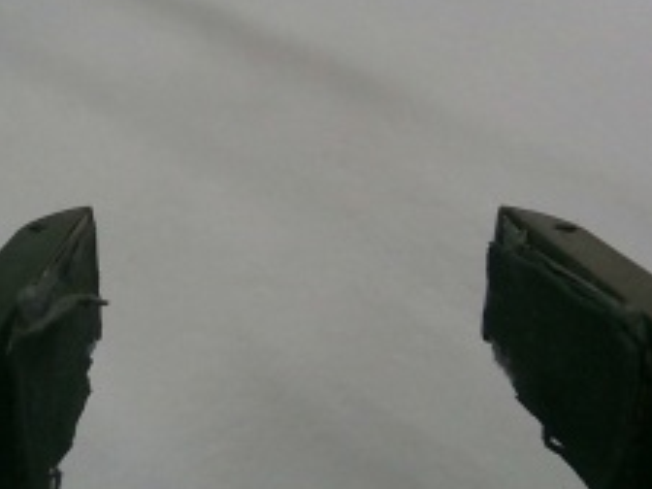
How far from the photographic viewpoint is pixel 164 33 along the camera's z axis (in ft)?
0.667

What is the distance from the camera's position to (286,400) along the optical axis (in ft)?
0.515

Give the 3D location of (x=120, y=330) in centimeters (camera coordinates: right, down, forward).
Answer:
(-5.3, 2.2, 16.0)

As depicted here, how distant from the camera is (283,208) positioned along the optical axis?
0.179 meters

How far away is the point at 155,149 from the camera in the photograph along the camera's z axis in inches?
7.26

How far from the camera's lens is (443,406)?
6.31 inches

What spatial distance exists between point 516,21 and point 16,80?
16.6 centimetres

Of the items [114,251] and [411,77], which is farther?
[411,77]

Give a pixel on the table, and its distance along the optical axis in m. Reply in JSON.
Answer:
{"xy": [280, 85], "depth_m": 0.197}

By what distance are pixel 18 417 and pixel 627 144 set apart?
0.608ft

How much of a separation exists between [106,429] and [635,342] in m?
0.121

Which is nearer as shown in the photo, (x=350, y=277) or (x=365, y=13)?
(x=350, y=277)

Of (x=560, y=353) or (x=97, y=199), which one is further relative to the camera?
(x=97, y=199)

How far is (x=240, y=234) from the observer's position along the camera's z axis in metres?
0.175

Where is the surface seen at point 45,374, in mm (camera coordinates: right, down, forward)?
(-34, 16, 73)

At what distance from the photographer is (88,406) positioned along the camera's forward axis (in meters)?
0.151

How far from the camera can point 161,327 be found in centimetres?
16.2
